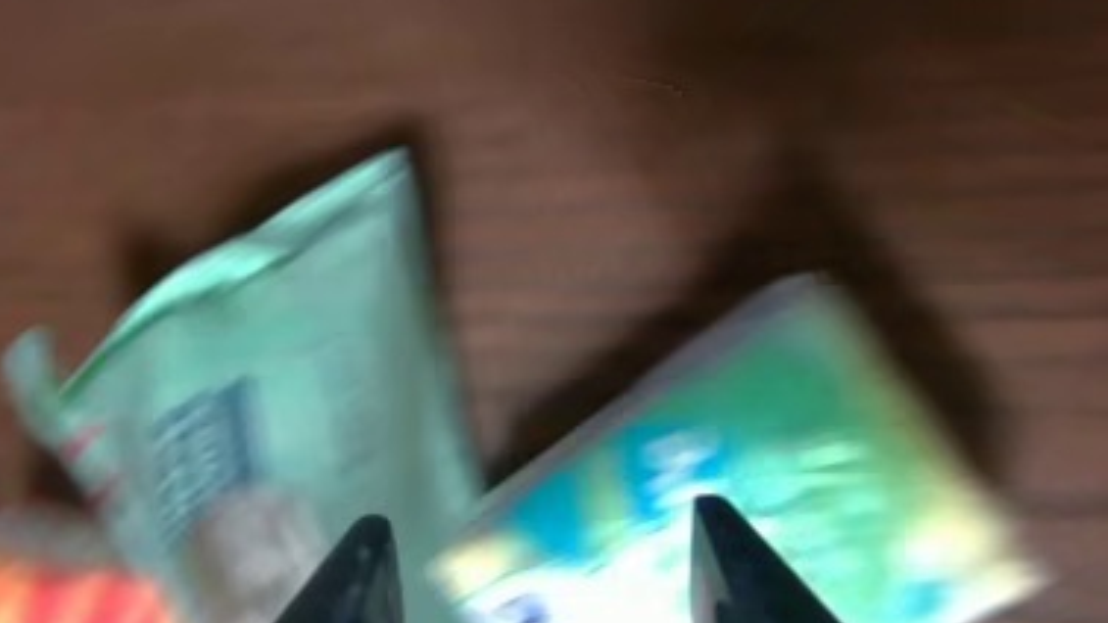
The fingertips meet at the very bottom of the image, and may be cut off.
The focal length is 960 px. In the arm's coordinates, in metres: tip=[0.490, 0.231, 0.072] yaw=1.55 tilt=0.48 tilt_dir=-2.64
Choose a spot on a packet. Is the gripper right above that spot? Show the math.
Packet: pixel (251, 424)
Spot straight below the gripper: (598, 479)
Error right in the image ≈ -0.053 m
Error up in the image ≈ 0.006 m
Image right, in the arm's axes = (cos(yaw), sin(yaw)) = (cos(1.55), sin(1.55)) = (0.021, 1.000)
Image up, in the arm's axes = (-sin(yaw), cos(yaw)) = (-1.000, 0.021)
Move = error right × image right + error up × image up = -0.053 × (0.021, 1.000) + 0.006 × (-1.000, 0.021) = (-0.007, -0.053) m
Goal = tip + move = (0.490, 0.231) + (-0.007, -0.053) = (0.483, 0.178) m
Length of the move = √((-0.007)² + (-0.053)²) = 0.053 m
Lined up (within 0.02 m)? 0.053 ≥ 0.02, so no
